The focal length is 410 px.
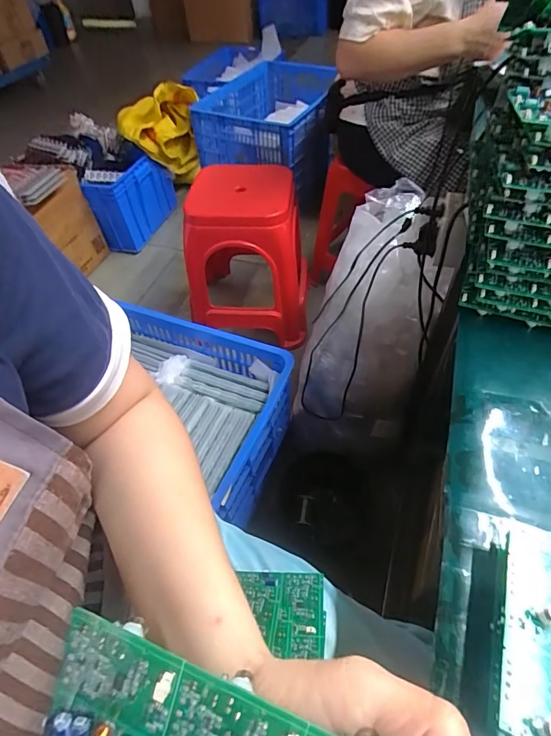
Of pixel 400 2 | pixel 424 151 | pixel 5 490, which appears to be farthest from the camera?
pixel 424 151

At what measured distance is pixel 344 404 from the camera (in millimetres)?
891

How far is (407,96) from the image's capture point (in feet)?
3.483

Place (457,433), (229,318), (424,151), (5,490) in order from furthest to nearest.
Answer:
(229,318) → (424,151) → (457,433) → (5,490)

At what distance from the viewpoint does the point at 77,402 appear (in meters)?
0.230

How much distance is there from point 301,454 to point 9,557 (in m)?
0.823

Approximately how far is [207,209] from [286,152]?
693 millimetres

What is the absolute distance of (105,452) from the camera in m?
0.264

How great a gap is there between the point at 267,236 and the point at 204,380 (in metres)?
0.410

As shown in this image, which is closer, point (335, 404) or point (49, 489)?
point (49, 489)

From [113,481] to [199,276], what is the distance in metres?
0.968

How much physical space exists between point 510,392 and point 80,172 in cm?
159.0

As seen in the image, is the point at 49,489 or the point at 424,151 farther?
the point at 424,151

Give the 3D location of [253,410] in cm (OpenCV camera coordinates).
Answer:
(-4.9, 9.3, 91.8)

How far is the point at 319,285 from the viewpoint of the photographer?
1505 mm

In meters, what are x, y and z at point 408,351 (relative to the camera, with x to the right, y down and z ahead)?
(0.252, -0.030, 0.783)

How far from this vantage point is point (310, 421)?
977 mm

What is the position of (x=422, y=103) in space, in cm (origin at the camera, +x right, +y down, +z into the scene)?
(37.4, -67.4, 105.4)

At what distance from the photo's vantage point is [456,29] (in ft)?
2.797

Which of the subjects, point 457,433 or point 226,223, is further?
point 226,223

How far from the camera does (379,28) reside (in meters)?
0.841

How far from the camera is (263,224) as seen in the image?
3.485ft

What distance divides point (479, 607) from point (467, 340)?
228mm
